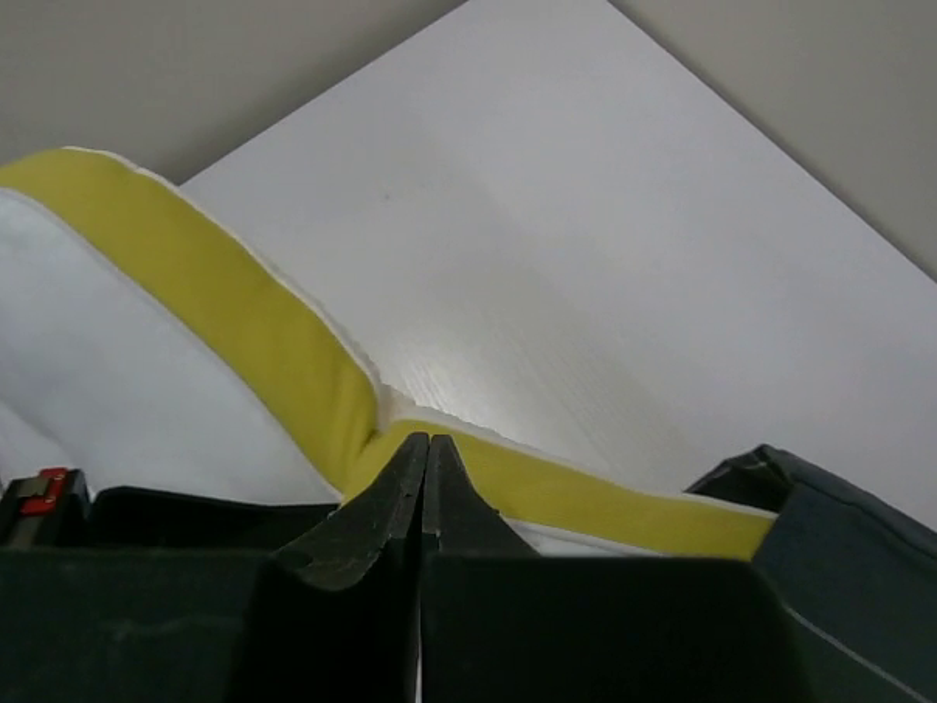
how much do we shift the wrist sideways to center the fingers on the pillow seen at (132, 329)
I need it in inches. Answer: left by 4.5
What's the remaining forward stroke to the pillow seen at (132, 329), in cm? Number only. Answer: 7.3
